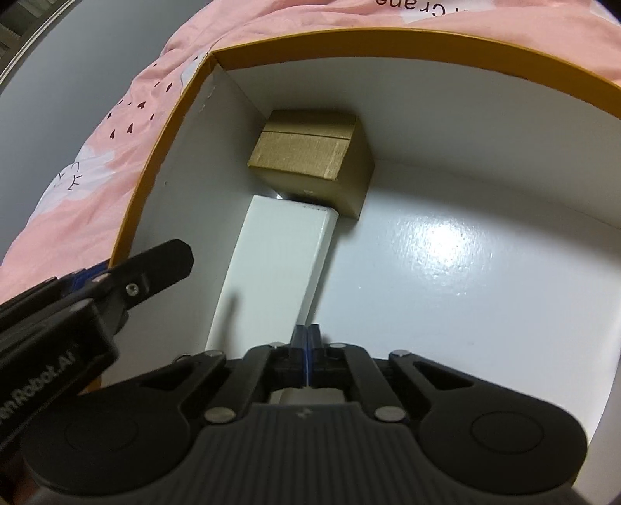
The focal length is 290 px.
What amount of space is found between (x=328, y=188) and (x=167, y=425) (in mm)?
133

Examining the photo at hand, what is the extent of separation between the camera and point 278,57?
11.0 centimetres

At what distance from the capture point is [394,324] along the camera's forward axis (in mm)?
165

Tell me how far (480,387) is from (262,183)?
0.18 m

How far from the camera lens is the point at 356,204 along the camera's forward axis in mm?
175

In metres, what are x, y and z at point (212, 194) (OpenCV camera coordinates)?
(-0.056, -0.040, 0.160)

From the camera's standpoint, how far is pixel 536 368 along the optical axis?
0.13 m

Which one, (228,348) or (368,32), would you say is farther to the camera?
(228,348)

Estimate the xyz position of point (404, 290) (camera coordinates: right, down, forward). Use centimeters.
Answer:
(5.8, 1.7, 16.7)

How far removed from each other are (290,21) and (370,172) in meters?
0.20

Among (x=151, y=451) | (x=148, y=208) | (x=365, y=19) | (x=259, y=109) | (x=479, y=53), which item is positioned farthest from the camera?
(x=365, y=19)

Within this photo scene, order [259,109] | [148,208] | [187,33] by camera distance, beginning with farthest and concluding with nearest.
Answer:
[187,33]
[259,109]
[148,208]

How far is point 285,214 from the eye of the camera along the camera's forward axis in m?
0.18

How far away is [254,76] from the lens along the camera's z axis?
0.13 meters

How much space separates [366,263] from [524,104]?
0.13m

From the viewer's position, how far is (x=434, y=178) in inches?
6.68

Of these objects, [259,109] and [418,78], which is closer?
[418,78]

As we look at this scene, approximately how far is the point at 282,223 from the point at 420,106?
0.345 ft

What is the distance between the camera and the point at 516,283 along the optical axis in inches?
5.57

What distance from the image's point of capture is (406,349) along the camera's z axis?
159 millimetres

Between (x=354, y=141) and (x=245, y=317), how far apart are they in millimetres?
123

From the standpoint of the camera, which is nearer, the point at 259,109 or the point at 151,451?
the point at 151,451

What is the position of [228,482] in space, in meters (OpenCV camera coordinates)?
(-0.013, 0.036, 0.036)
